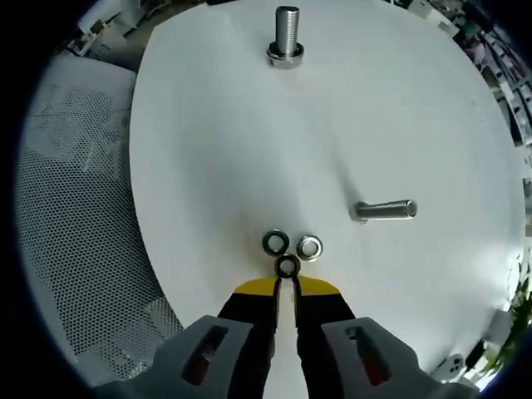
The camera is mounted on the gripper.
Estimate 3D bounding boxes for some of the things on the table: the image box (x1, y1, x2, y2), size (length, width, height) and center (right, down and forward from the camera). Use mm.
1. silver metal bolt: [353, 200, 417, 221]; [11, 9, 60]; [66, 6, 90] mm

